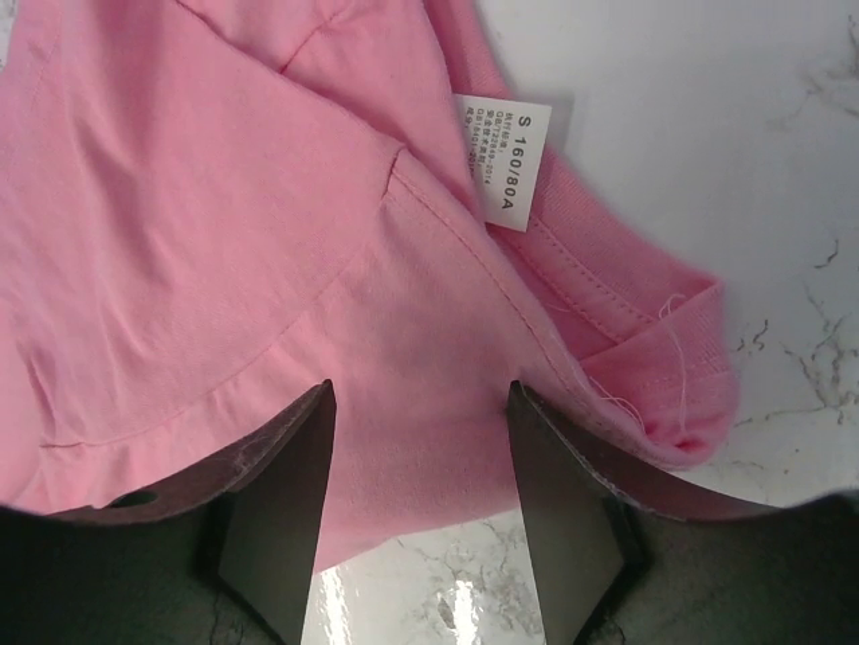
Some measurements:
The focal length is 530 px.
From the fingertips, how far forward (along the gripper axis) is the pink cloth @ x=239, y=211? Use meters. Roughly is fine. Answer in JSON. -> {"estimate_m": 0.06}
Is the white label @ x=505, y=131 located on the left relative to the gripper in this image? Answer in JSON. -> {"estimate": false}
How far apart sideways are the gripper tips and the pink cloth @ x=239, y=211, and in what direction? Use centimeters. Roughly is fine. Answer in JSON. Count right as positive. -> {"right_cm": -6}
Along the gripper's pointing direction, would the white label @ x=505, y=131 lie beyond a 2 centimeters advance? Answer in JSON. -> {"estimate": true}
